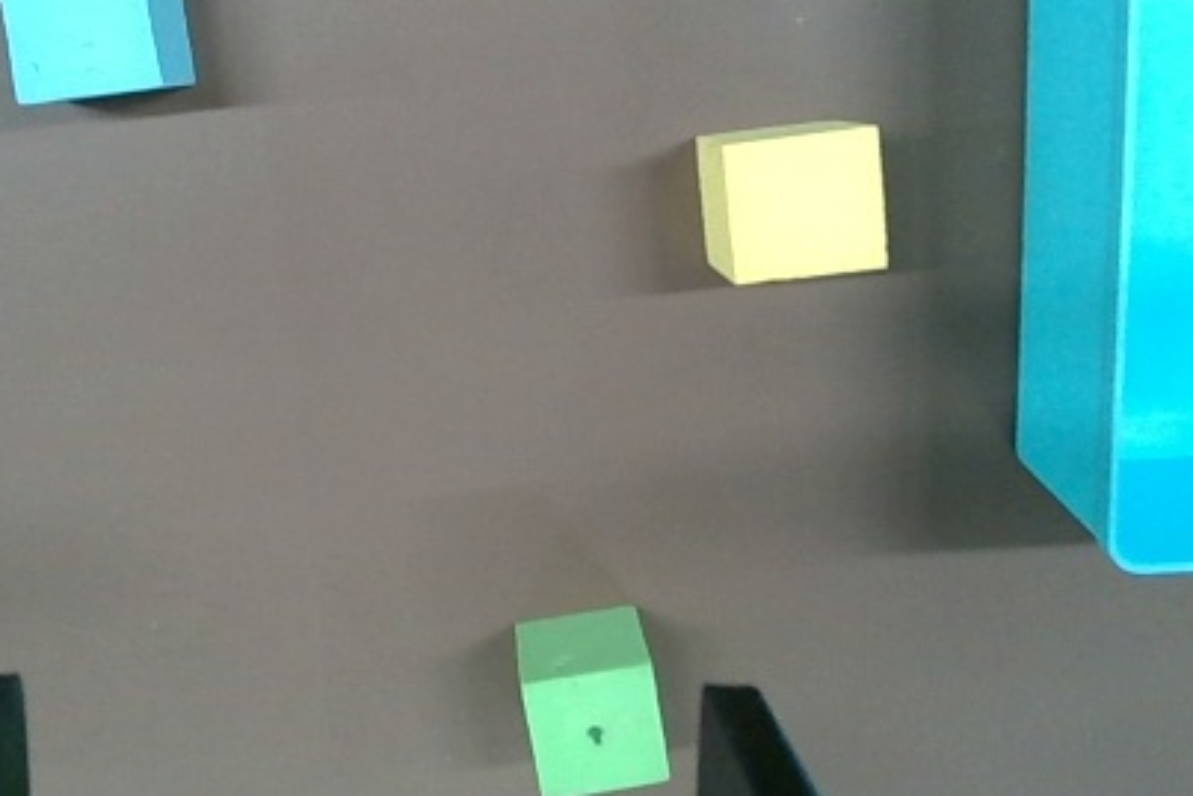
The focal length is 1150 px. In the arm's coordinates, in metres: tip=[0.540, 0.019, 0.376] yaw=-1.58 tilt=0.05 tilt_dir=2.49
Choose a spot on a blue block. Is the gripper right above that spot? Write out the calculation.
Blue block: at (96, 13)
Going straight down, the gripper lands at: (442, 292)
Gap right in the image ≈ -0.137 m
Gap up in the image ≈ 0.125 m
Image right, in the arm's axes = (cos(yaw), sin(yaw)) = (cos(-1.58), sin(-1.58)) = (-0.009, -1.000)
Image up, in the arm's axes = (-sin(yaw), cos(yaw)) = (1.000, -0.009)
Move = gap right × image right + gap up × image up = -0.137 × (-0.009, -1.000) + 0.125 × (1.000, -0.009) = (0.126, 0.136) m
Target = tip + move = (0.540, 0.019) + (0.126, 0.136) = (0.666, 0.155) m
Length of the move = √(0.126² + 0.136²) = 0.185 m
Lined up (within 0.02 m)? 0.185 ≥ 0.02, so no
